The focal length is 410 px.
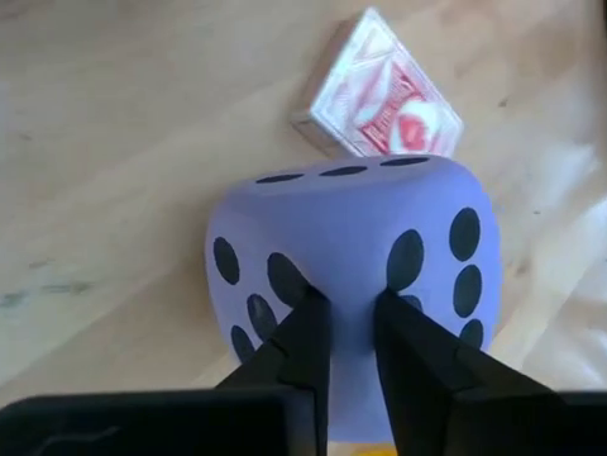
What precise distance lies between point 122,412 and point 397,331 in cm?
5.6

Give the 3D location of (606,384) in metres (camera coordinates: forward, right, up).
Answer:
(0.425, 0.325, -0.168)

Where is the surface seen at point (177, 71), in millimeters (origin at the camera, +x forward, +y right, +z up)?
(164, -50, 62)

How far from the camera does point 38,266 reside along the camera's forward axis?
14.3 cm

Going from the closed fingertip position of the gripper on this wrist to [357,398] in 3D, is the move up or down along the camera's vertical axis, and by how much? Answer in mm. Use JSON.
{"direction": "down", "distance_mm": 23}

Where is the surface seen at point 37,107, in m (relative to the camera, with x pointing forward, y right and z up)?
(0.140, -0.090, 0.041)

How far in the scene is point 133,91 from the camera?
156 millimetres

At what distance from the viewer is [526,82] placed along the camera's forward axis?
0.30 meters

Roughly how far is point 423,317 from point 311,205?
4.0cm

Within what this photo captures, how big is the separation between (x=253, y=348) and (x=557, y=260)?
316 millimetres

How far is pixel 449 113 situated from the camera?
0.23 m

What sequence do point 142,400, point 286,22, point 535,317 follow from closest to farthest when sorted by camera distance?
point 142,400
point 286,22
point 535,317

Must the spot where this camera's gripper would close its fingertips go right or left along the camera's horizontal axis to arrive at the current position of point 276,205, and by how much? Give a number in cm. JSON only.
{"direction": "left", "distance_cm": 2.0}

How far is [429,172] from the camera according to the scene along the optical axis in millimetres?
117

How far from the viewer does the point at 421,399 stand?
0.221 feet

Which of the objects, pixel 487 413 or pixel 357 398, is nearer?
pixel 487 413

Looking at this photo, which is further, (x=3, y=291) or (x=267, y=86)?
(x=267, y=86)

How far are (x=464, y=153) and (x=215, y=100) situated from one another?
0.17 metres

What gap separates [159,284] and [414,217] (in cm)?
10.8

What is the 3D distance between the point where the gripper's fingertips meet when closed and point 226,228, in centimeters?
4.7

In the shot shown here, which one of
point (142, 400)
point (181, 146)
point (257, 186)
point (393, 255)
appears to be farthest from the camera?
point (181, 146)

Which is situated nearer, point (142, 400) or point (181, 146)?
point (142, 400)

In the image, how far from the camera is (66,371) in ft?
0.49

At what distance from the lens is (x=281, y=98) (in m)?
0.19

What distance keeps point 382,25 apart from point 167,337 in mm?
175

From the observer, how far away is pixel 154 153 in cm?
16.2

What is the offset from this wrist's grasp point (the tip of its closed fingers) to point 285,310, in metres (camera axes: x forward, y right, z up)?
(0.004, -0.018, -0.003)
